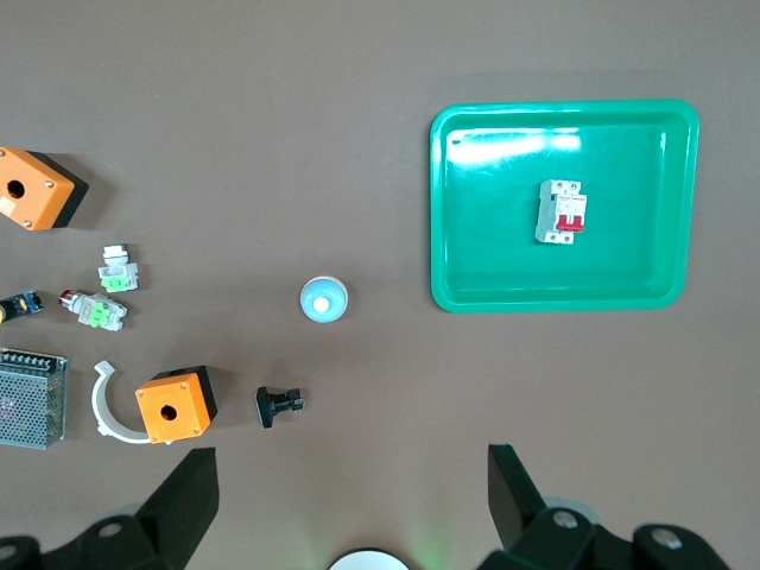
Side to side, the width of the green tray is about 13.2 inches.
As the crow flies, the green tray seen at (475, 285) to the circuit breaker seen at (563, 211) is 5.9 inches.
The nearer to the camera, of the circuit breaker and the green tray, is the circuit breaker.
